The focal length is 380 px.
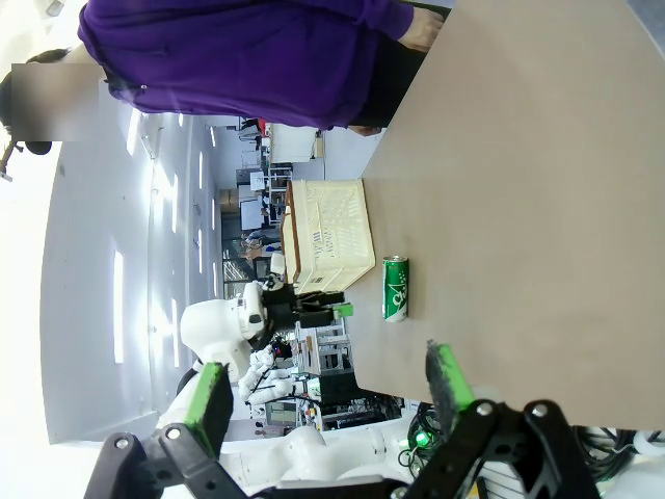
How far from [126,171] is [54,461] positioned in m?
3.027

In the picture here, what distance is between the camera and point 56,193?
210.6 centimetres

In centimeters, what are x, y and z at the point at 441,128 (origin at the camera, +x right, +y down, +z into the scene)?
(18.5, -21.5, 57.7)

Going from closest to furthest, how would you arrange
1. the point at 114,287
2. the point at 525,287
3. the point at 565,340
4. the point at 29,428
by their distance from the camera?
the point at 565,340 → the point at 525,287 → the point at 29,428 → the point at 114,287

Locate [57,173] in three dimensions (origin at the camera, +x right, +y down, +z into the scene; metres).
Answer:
(-1.935, -0.601, 2.111)

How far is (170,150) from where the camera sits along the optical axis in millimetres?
4946

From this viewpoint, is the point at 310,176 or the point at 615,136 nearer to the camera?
the point at 615,136

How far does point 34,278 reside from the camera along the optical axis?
5.978 ft

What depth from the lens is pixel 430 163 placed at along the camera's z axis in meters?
0.629

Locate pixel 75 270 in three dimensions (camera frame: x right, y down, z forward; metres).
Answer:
(-1.927, 0.100, 2.372)

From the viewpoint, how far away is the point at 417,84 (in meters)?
0.638

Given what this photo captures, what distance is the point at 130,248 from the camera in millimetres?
3679

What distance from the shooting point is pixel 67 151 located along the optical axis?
2.239 metres

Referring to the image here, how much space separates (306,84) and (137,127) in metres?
4.092

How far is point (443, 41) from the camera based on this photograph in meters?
0.525

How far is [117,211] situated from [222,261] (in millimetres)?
1965

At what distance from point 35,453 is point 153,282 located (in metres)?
2.960

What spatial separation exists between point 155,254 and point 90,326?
2.053 meters

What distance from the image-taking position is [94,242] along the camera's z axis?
275.1 cm

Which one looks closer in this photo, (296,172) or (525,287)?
(525,287)

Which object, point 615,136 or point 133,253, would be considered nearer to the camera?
point 615,136

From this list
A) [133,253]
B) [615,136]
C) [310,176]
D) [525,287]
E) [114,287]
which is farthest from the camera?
[310,176]

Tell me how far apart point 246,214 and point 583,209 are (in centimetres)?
518.1
